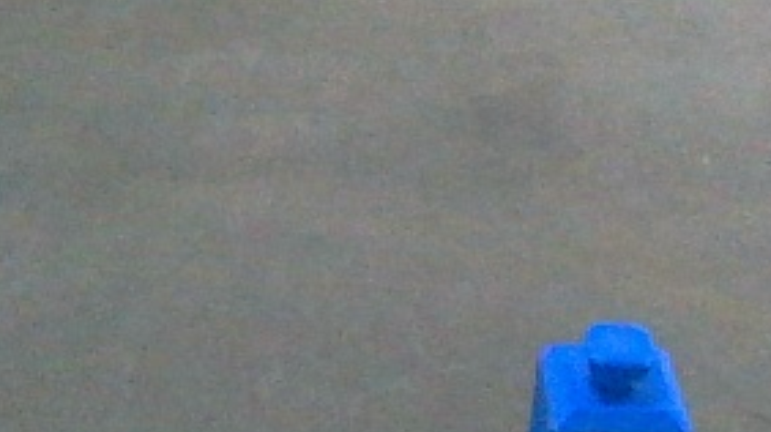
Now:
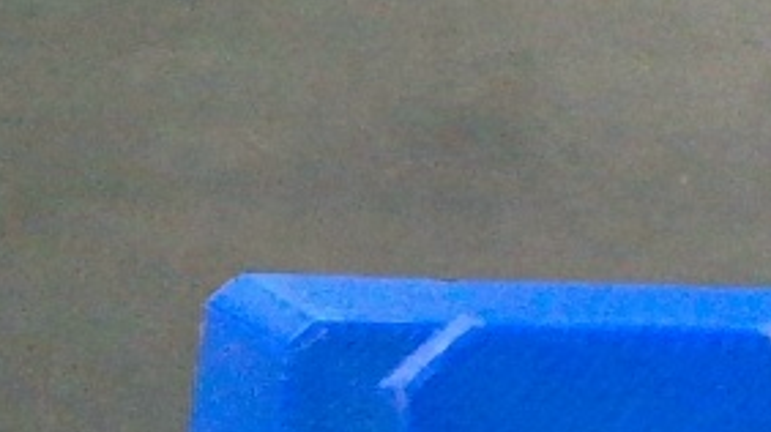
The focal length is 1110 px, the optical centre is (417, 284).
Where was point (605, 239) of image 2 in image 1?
[635, 208]
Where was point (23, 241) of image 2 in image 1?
[92, 212]
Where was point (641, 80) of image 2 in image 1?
[661, 76]
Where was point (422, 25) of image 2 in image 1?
[451, 30]
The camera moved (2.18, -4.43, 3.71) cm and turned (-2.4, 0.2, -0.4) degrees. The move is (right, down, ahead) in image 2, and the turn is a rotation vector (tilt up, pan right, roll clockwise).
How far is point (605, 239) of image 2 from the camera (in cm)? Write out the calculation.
Match in image 1: (635, 208)
Lens distortion: small
Corrected for the turn = (635, 208) rotated by (2.4, -0.2, 0.4) degrees = (632, 163)
Shift in y = 163 - 239 = -76 px
Pixels from centre = 163 - 284 = -121 px
Depth = (focal length · move down - pixels from centre · move ahead) / shift = (1110 · (-4.43) - (-121) · 3.71) / (-76) = (-4917.3 - (-448.91)) / (-76) = -4468.39 / (-76) = 58.8 cm
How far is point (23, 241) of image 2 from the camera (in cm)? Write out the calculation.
Match in image 1: (92, 212)
Lens distortion: small
Corrected for the turn = (92, 212) rotated by (2.4, -0.2, 0.4) degrees = (87, 163)
Shift in y = 163 - 241 = -78 px
Pixels from centre = 163 - 284 = -121 px
Depth = (focal length · move down - pixels from centre · move ahead) / shift = (1110 · (-4.43) - (-121) · 3.71) / (-78) = (-4917.3 - (-448.91)) / (-78) = -4468.39 / (-78) = 57.3 cm
